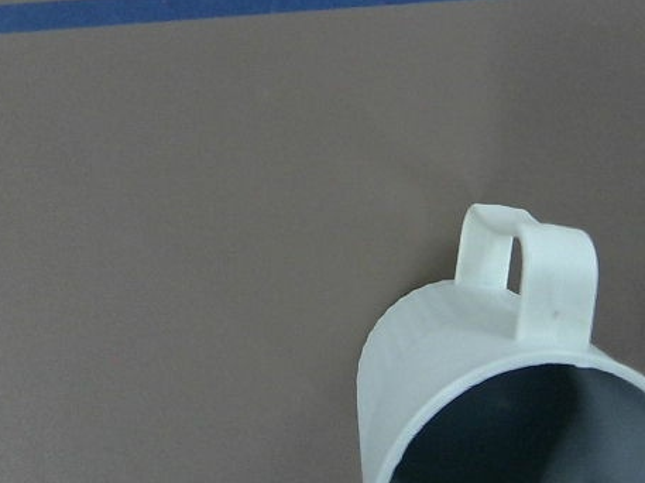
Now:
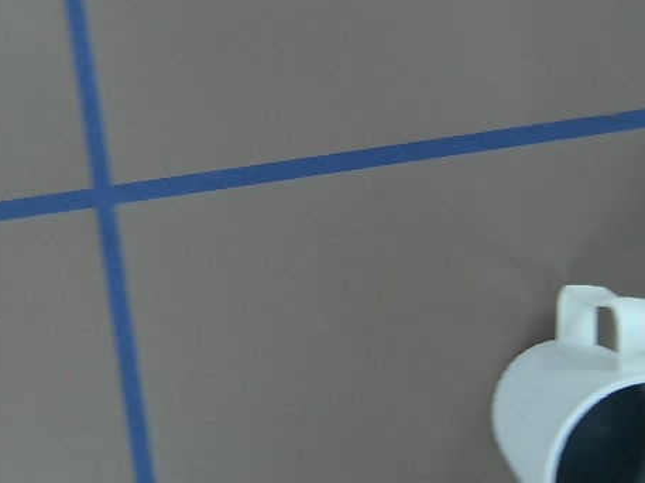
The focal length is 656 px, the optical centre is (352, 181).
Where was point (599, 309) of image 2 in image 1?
[514, 241]
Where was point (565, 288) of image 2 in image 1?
[471, 208]
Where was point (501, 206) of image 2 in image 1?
[396, 89]
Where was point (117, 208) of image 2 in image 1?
out of view
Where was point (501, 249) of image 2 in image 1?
[391, 149]
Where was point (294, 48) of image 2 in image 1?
out of view
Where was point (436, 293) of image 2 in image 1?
[294, 205]
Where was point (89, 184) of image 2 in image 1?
out of view
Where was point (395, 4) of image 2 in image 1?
out of view
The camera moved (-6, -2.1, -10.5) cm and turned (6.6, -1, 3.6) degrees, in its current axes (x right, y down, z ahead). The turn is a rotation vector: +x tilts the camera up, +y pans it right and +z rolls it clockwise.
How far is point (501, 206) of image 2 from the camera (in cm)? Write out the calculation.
Same point in image 1: (396, 89)
Lens distortion: small
With the camera's turn undone = (396, 89) rotated by (-6.6, 1, -3.6) degrees = (404, 162)
Shift in x = 404 - 501 = -97 px
Pixels from centre = 404 - 352 = 52 px
Depth = (focal length × move right - pixels from centre × move ahead) / shift = (656 × (-6) - 52 × (-10.5)) / (-97) = (-3936 - (-546)) / (-97) = -3390 / (-97) = 34.9 cm
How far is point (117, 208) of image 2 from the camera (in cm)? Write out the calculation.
Same point in image 1: out of view, so can't triangulate
Estimated depth ≈ 34.8 cm
